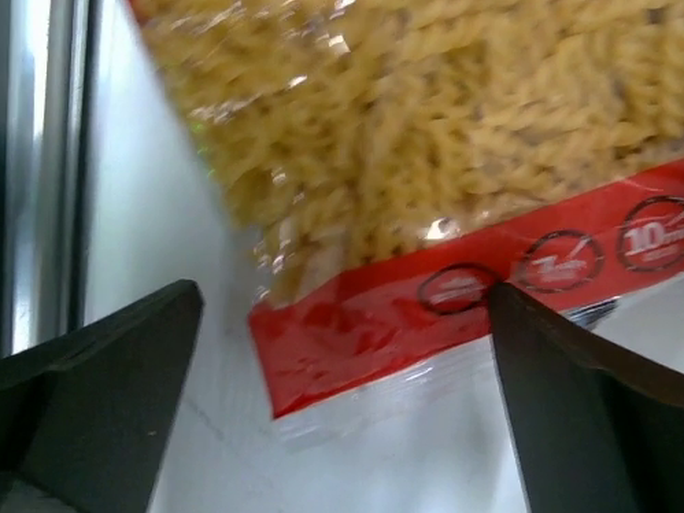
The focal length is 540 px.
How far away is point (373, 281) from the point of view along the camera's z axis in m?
0.14

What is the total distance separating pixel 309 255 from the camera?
140mm

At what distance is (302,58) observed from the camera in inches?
4.67

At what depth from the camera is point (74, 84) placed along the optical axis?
6.11 inches

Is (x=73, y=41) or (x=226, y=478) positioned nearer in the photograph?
(x=73, y=41)

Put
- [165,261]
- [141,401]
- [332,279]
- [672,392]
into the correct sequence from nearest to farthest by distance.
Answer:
1. [672,392]
2. [141,401]
3. [332,279]
4. [165,261]

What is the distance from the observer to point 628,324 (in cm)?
17.3

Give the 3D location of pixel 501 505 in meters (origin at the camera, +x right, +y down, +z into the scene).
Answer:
(0.055, 0.086, 0.189)

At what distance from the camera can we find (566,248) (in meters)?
0.14

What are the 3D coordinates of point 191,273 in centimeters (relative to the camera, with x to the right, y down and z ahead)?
(-4.7, 0.5, 17.0)

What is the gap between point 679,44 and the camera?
118 millimetres

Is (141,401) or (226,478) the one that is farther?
(226,478)

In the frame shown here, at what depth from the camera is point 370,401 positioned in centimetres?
18.0

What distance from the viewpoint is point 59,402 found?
0.08m

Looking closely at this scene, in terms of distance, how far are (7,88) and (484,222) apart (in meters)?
0.14

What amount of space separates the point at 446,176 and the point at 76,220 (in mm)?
112

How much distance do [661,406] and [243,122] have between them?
3.94 inches

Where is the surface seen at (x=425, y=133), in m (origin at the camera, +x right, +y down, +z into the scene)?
(0.020, -0.030, 0.128)

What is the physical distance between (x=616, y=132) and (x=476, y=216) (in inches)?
1.57

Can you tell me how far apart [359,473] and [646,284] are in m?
0.11

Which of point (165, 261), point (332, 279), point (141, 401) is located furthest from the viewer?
point (165, 261)

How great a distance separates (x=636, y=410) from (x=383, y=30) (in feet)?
0.30

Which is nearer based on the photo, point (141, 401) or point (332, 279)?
point (141, 401)
